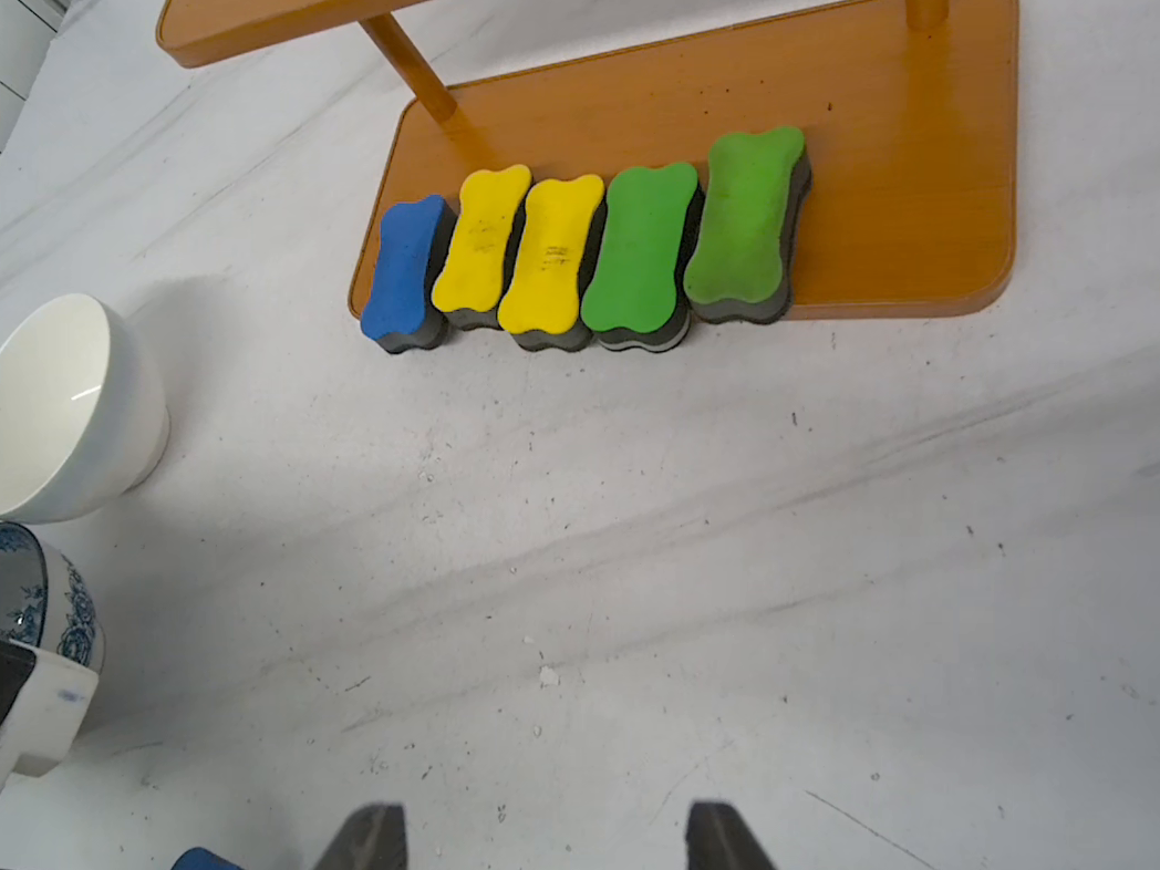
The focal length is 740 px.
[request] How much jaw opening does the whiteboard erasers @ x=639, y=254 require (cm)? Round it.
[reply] 4cm.
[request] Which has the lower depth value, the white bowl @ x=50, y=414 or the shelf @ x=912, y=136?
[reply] The shelf.
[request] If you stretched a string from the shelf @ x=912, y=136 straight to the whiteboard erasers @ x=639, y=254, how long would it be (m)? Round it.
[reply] 0.11m.
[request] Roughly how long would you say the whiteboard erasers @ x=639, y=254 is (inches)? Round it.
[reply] 3in.
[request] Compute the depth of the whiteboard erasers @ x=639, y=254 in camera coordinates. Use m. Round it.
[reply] 0.30m.
